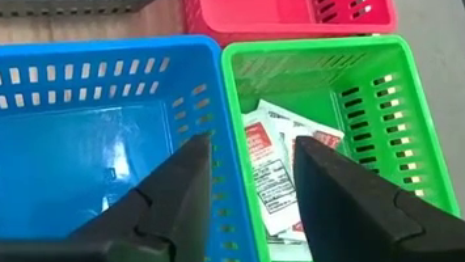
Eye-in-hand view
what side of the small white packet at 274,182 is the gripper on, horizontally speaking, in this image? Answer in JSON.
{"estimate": "left"}
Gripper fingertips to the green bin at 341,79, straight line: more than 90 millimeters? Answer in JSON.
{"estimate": true}
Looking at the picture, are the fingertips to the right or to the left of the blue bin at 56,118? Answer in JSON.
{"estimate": "right"}
